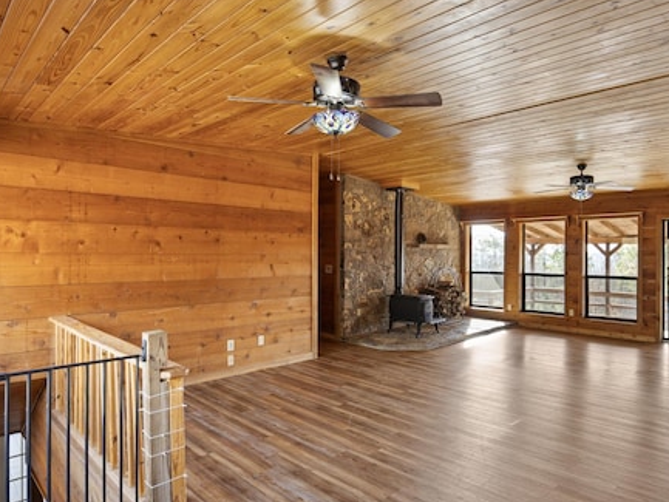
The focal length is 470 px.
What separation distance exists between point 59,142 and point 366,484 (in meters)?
3.87

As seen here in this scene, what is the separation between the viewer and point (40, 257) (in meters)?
4.27

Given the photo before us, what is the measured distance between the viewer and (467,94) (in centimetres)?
353

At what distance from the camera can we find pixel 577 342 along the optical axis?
296 inches

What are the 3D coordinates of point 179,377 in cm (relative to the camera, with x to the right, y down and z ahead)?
(-80, 66, 251)

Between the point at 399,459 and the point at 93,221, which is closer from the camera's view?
the point at 399,459

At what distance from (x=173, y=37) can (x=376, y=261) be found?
19.3 feet

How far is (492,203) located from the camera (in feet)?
31.6

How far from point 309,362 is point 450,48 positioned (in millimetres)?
4390

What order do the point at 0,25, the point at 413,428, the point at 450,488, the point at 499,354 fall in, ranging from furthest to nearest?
the point at 499,354 → the point at 413,428 → the point at 450,488 → the point at 0,25

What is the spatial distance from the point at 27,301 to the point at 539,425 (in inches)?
177

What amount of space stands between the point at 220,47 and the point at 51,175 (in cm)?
252

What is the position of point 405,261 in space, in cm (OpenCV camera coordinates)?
(133, 20, 872)

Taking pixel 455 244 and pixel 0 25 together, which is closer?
pixel 0 25

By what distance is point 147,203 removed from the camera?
486 cm

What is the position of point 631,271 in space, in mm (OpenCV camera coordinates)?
(5147, 348, 8003)

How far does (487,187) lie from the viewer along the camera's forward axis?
808 centimetres

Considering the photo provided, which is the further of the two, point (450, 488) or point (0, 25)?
point (450, 488)

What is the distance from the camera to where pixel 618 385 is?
16.6ft

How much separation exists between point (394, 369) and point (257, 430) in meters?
2.30

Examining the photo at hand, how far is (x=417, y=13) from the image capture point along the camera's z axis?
2310 millimetres

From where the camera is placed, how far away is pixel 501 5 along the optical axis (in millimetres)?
2219

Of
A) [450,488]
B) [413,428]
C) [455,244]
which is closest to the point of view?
[450,488]
